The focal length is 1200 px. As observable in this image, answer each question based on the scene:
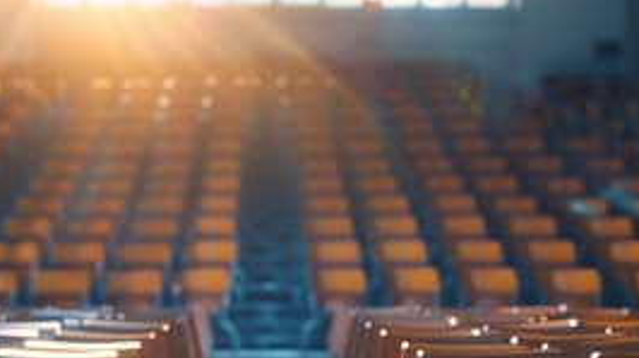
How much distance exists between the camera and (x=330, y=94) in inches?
451

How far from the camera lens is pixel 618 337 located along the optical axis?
336cm

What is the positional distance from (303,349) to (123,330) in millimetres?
3275

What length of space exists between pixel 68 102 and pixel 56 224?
3.76m

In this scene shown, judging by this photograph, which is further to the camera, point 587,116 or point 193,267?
point 587,116

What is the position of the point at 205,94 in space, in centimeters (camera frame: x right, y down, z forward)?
(-110, -81, 1158)

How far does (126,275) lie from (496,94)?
606 cm

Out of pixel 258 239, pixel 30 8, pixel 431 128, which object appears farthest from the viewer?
pixel 30 8

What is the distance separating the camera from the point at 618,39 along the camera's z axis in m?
12.8

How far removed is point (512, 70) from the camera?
12.9m

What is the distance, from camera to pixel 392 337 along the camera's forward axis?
3261mm

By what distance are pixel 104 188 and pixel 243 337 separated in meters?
1.96

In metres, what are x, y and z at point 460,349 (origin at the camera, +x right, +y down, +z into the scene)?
(0.32, 0.39, 2.70)

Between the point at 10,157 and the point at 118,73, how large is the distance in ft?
8.28

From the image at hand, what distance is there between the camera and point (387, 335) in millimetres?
3317

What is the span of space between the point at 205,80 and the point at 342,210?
14.0 feet

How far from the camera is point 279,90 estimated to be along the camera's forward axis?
11.7m

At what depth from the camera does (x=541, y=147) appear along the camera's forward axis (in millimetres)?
9834

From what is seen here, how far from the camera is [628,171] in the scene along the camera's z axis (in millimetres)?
9282

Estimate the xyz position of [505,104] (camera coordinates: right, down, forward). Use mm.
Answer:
(1829, -726, 11961)

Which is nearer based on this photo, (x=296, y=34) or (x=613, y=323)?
(x=613, y=323)

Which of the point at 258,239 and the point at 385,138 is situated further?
the point at 385,138

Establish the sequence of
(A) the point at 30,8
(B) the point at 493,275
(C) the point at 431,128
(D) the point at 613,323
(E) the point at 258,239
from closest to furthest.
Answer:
(D) the point at 613,323
(B) the point at 493,275
(E) the point at 258,239
(C) the point at 431,128
(A) the point at 30,8
